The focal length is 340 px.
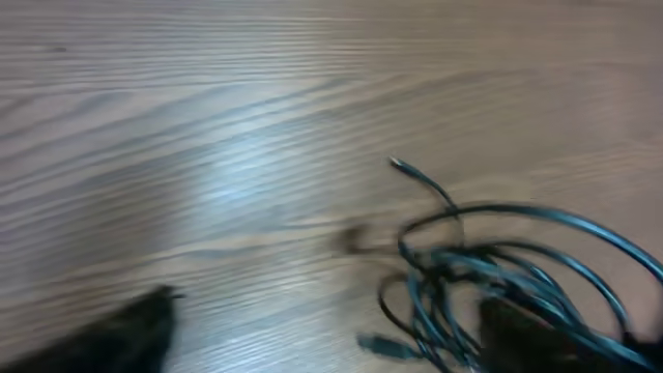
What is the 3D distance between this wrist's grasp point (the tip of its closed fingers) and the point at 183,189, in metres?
0.20

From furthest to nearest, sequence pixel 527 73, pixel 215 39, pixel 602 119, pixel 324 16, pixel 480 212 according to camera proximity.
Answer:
pixel 602 119 > pixel 527 73 > pixel 480 212 > pixel 324 16 > pixel 215 39

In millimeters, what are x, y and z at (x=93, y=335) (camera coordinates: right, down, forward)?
(-46, 28, 64)

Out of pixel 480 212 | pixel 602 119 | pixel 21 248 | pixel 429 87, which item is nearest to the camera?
pixel 21 248

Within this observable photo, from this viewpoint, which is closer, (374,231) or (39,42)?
(39,42)

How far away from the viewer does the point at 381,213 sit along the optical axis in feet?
1.06

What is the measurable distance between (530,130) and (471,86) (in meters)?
0.10

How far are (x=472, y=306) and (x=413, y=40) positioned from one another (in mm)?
289

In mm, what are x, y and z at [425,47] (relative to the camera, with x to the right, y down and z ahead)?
(95, -144, 344)

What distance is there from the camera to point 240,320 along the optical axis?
0.27 meters

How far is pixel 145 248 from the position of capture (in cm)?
24.6

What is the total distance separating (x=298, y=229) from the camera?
0.957 feet

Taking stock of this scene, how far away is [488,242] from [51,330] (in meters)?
0.40

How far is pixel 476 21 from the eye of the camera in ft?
1.22

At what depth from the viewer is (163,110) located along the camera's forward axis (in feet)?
0.82

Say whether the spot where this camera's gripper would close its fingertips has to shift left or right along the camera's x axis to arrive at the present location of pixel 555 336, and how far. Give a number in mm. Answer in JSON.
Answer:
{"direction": "right", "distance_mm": 46}

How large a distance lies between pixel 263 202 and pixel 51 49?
0.18 m

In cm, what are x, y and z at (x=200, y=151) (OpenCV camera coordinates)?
(-10.2, -2.7, 26.1)

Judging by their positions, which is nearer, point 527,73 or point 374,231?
point 374,231

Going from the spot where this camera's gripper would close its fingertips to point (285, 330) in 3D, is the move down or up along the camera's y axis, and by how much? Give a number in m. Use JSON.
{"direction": "down", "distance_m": 0.088}

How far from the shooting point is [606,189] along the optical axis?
1.521 ft

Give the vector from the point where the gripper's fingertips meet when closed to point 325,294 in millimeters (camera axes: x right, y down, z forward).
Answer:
(-5, 63, 206)

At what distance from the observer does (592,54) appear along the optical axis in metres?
0.45

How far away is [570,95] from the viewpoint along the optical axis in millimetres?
434

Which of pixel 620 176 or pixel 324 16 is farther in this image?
pixel 620 176

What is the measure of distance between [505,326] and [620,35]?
59.6 cm

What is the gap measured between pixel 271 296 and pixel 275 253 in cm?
3.7
